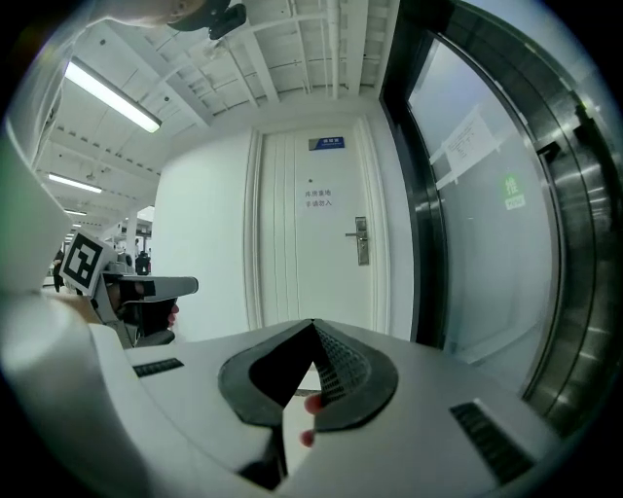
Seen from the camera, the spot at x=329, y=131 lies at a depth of 105 cm.
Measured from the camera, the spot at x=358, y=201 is 101 cm away.
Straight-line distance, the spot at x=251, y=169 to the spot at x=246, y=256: 71 cm.
